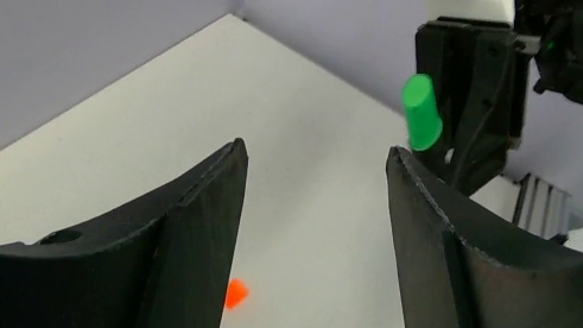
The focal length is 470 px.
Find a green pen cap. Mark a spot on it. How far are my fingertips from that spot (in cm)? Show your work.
Where the fingertips would meet: at (315, 155), depth ≈ 14.9 cm
Green pen cap: at (419, 100), depth ≈ 24.4 cm
Forward = object depth - fingertip depth = 24.4 - 14.9 = 9.5 cm
Right of the fingertips ≈ 5.1 cm
Down from the fingertips ≈ -1.8 cm
Distance = √(forward² + right² + down²) = √(9.5² + 5.1² + (-1.8)²) = 10.9 cm
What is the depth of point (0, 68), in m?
0.564
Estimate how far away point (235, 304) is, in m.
0.589
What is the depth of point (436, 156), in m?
0.278
